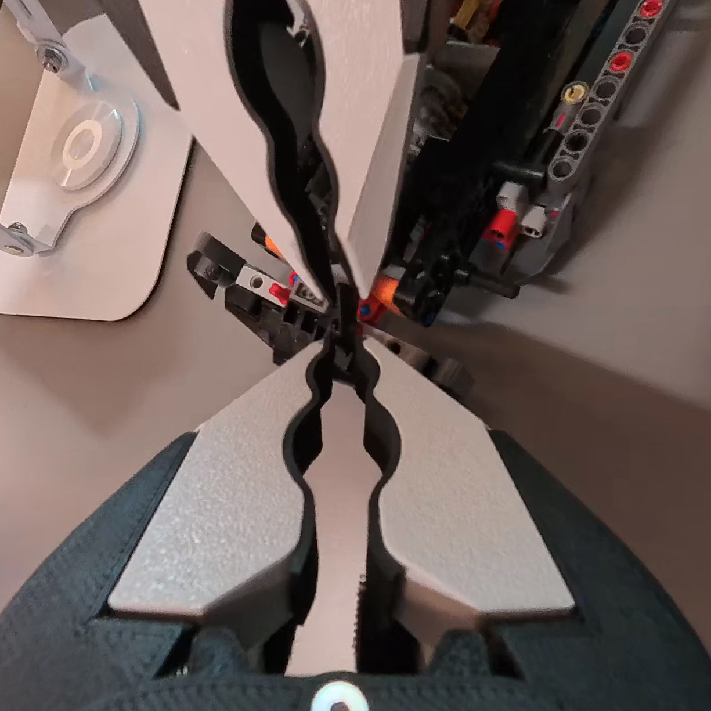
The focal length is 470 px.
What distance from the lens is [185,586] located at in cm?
6.3

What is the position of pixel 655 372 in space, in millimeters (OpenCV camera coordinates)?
(103, 7, 163)

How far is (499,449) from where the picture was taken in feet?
0.29

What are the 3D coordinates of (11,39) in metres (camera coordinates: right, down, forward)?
(-0.290, -0.263, 0.409)

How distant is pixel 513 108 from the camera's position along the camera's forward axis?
153 millimetres

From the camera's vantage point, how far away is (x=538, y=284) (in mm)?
187

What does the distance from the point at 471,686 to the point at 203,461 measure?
57mm

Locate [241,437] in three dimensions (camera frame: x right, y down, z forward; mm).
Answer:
(-23, 17, 92)

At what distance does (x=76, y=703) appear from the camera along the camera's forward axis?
0.05m

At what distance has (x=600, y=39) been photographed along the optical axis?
15.3cm

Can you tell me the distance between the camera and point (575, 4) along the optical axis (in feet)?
0.50

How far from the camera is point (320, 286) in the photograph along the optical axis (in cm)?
14.5

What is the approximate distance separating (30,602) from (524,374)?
163 mm

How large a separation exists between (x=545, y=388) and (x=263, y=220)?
0.12 meters

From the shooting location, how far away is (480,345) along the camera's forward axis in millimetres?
188
